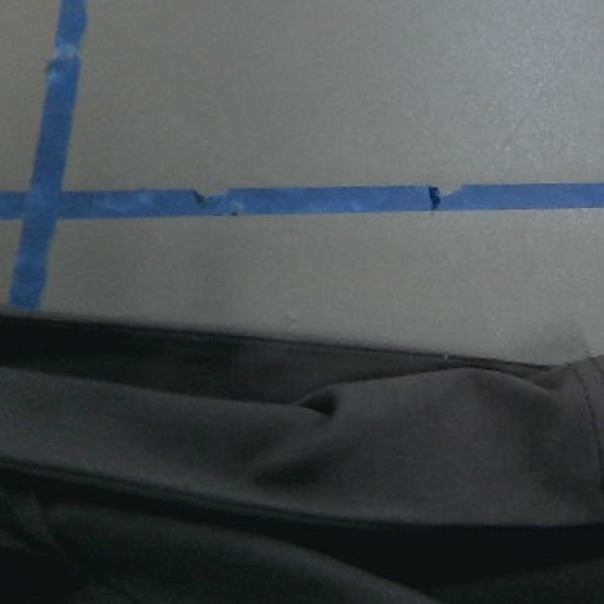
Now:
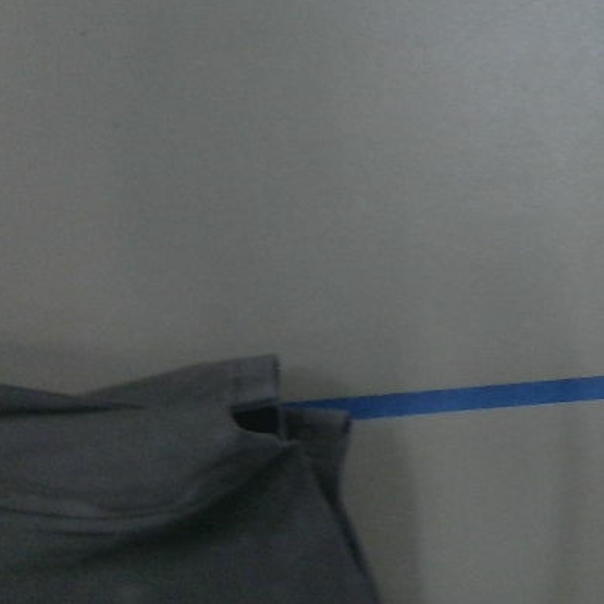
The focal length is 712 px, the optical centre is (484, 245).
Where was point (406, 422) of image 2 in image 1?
out of view
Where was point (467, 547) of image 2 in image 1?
out of view
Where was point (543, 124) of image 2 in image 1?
out of view
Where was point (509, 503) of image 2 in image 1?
out of view
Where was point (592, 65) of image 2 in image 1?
out of view
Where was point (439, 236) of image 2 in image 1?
out of view
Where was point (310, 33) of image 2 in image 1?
out of view
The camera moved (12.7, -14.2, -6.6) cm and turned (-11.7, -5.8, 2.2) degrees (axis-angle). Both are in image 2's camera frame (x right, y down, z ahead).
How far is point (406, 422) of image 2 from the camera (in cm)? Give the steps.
In image 1: out of view, so can't triangulate
Depth ≈ 30.8 cm
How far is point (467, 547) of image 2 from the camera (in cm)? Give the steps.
In image 1: out of view, so can't triangulate
Depth ≈ 29.9 cm
